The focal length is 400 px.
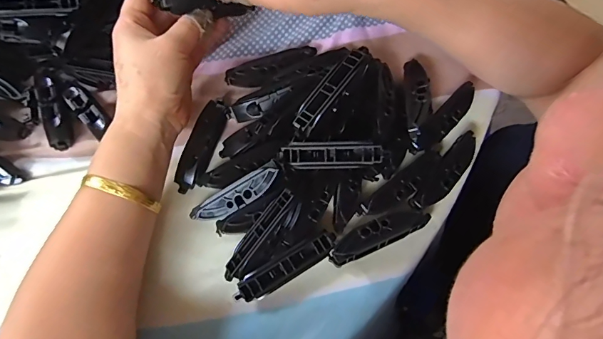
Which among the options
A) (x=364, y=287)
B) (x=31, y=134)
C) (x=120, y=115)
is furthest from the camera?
(x=31, y=134)

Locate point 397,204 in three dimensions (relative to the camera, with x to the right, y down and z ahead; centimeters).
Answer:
(7.3, 2.7, 30.2)

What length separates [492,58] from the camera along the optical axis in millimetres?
315

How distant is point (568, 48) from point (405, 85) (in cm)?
12.1

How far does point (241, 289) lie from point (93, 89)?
22.1 centimetres

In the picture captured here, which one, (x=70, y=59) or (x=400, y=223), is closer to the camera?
(x=400, y=223)

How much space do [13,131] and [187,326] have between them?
0.685 ft

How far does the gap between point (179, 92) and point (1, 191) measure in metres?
0.173

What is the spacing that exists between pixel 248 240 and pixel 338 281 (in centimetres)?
7.3

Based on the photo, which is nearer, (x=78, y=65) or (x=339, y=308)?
(x=339, y=308)

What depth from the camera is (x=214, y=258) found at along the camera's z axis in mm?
306

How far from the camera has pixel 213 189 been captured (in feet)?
1.003

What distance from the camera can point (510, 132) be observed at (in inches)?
17.51

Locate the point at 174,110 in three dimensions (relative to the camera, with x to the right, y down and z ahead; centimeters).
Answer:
(-9.0, -4.2, 28.4)

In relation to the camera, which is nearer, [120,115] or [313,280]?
[120,115]

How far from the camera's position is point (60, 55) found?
334 mm

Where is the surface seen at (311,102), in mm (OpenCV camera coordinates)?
(8, -50, 297)

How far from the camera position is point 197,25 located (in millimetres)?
294

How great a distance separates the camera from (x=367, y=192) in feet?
1.027

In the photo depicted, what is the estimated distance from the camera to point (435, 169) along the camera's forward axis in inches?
12.23

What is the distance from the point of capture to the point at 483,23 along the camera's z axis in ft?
0.977

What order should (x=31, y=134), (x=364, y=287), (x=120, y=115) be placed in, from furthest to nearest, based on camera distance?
(x=31, y=134) > (x=364, y=287) > (x=120, y=115)

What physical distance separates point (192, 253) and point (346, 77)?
0.578 ft
